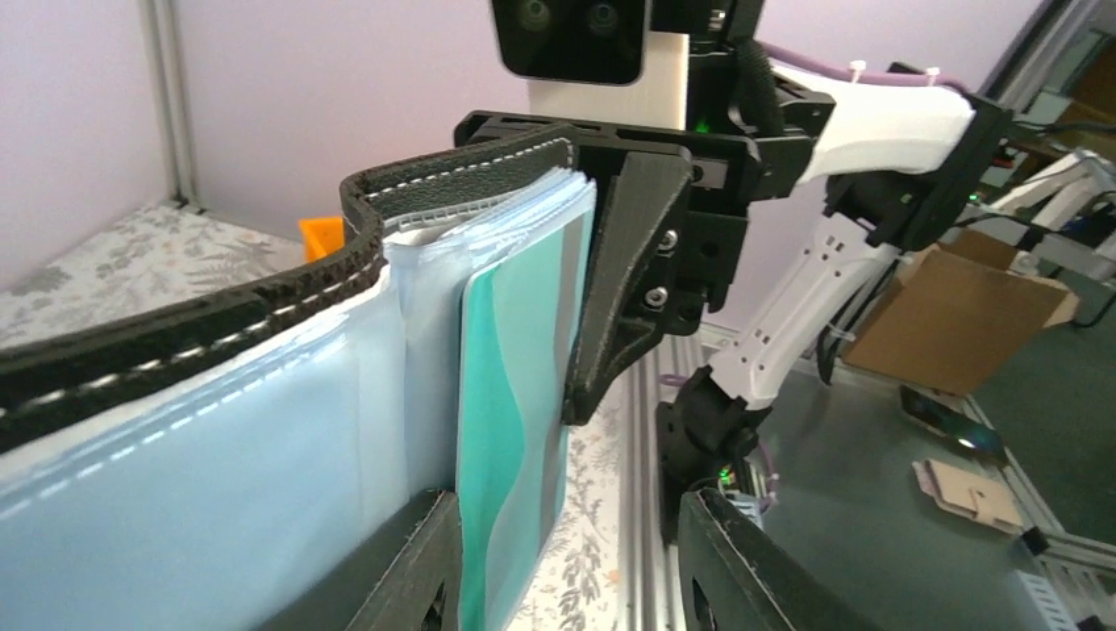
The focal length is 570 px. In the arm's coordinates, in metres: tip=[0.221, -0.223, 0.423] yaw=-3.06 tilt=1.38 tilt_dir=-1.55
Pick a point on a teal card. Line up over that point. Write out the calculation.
Teal card: pixel (511, 435)
Spot straight below the gripper: below the image
Error right in the image ≈ -0.012 m
Error up in the image ≈ 0.012 m
Image right, in the arm's axes = (cos(yaw), sin(yaw)) = (cos(-3.06), sin(-3.06)) = (-0.997, -0.082)
Image up, in the arm's axes = (-sin(yaw), cos(yaw)) = (0.082, -0.997)
Move = error right * image right + error up * image up = -0.012 * (-0.997, -0.082) + 0.012 * (0.082, -0.997) = (0.013, -0.011) m
Goal = tip + move = (0.221, -0.223) + (0.013, -0.011) = (0.234, -0.234) m
Length of the move = sqrt(0.013^2 + (-0.011)^2) = 0.017 m
Lined up to begin with (within 0.02 m)? 0.017 < 0.02, so yes
